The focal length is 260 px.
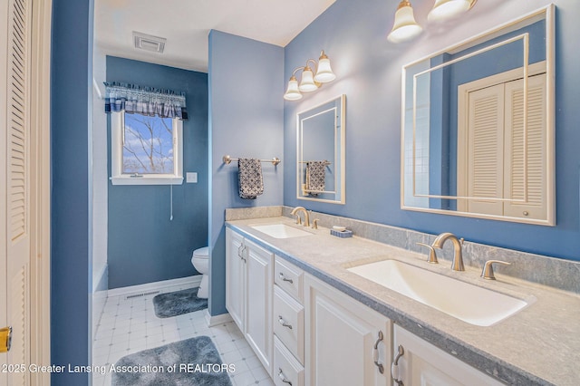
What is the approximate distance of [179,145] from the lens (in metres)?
2.92

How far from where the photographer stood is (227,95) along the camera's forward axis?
7.39ft

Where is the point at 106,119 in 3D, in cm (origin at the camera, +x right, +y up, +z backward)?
(-183, 74, -263)

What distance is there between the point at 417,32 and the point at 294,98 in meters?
1.02

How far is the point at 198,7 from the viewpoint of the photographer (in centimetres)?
192

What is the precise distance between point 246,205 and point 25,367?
1651 mm

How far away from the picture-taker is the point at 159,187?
2.87m

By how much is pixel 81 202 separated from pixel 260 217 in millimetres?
1456

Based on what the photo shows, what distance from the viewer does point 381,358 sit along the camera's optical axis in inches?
30.7

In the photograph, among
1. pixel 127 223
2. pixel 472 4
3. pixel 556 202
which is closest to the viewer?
pixel 556 202

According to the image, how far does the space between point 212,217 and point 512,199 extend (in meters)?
1.93

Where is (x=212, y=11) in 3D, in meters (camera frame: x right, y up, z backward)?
(-0.57, 1.34, -1.96)

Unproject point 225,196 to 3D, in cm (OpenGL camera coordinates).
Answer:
(-56, -3, -227)

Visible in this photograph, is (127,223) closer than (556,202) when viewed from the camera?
No

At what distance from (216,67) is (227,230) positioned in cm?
136

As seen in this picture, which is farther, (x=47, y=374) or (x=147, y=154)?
(x=147, y=154)

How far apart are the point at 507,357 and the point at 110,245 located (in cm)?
311

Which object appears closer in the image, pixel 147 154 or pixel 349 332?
pixel 349 332

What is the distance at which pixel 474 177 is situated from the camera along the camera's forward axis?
3.57ft

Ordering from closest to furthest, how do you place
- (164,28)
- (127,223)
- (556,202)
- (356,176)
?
(556,202) < (356,176) < (164,28) < (127,223)

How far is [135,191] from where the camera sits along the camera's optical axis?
9.07 ft

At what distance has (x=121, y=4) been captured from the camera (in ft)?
6.17

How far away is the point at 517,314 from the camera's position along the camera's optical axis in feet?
2.30
